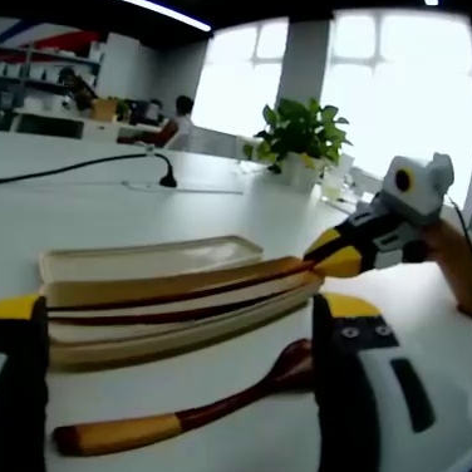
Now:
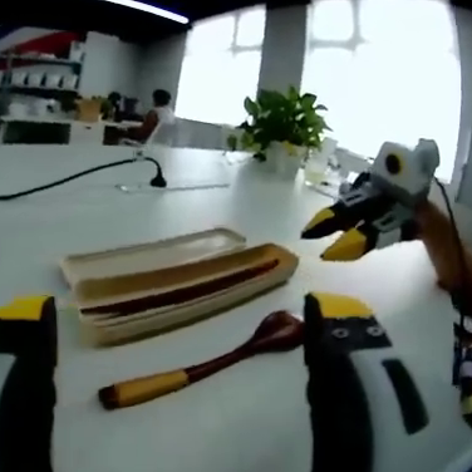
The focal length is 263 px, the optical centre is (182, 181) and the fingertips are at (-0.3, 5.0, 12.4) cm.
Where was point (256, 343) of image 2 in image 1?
[273, 381]
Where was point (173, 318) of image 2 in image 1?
[171, 341]
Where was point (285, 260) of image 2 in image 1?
[306, 277]
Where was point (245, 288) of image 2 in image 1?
[261, 309]
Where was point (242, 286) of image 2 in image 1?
[258, 307]
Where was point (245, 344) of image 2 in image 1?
[259, 383]
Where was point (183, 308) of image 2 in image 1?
[184, 329]
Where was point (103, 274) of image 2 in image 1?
[90, 276]
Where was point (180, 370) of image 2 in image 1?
[170, 414]
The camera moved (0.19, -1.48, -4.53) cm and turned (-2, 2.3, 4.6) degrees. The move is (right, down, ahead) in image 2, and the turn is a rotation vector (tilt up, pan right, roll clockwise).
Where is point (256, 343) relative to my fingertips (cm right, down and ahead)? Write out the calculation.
Same point in image 1: (273, 381)
Lens distortion: too large to triangulate
Estimated depth ~ 16.4 cm
Right of the camera ~ 5.5 cm
Down from the camera ~ 12.1 cm
Offset = (right, down, depth) - fingertips = (5.5, 12.1, 16.4) - (-0.3, 5.0, 12.4) = (5.8, 7.1, 4.0) cm
Is that point where the fingertips would close? no
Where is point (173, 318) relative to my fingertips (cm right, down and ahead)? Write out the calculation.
Same point in image 1: (171, 341)
Lens distortion: too large to triangulate
Estimated depth ~ 18.3 cm
Right of the camera ~ -0.7 cm
Down from the camera ~ 10.5 cm
Offset = (right, down, depth) - fingertips = (-0.7, 10.5, 18.3) - (-0.3, 5.0, 12.4) = (-0.4, 5.5, 5.9) cm
Is that point where the fingertips would close? no
